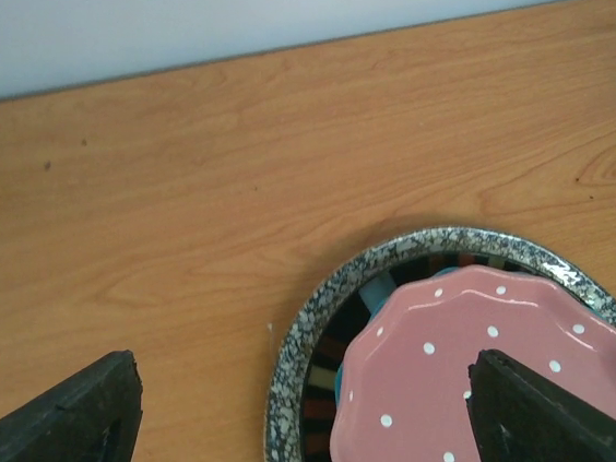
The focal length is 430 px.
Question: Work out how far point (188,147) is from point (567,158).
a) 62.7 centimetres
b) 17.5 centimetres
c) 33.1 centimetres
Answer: c

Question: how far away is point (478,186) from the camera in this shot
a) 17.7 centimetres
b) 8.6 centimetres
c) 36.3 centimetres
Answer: c

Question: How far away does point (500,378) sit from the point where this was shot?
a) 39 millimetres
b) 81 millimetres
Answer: b

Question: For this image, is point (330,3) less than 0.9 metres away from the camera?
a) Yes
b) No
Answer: a

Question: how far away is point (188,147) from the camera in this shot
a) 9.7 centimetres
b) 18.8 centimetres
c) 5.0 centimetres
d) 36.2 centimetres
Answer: d

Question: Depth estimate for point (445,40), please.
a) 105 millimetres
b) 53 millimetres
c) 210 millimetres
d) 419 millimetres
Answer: d

